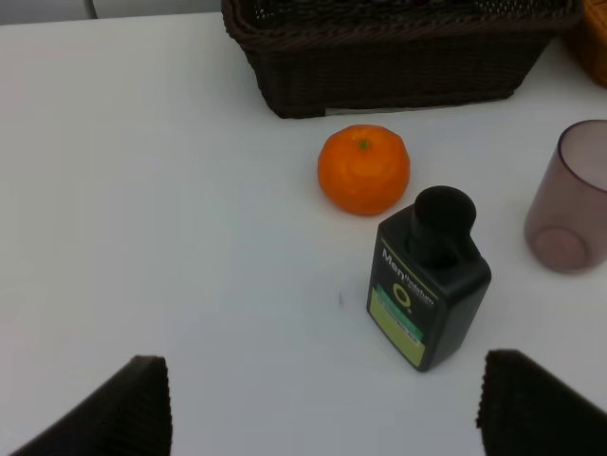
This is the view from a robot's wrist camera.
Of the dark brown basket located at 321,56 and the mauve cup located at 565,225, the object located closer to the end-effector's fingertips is the mauve cup.
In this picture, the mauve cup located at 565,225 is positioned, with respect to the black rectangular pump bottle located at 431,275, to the right.
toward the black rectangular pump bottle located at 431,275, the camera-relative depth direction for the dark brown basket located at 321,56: closer
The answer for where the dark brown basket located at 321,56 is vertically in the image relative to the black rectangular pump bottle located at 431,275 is up.
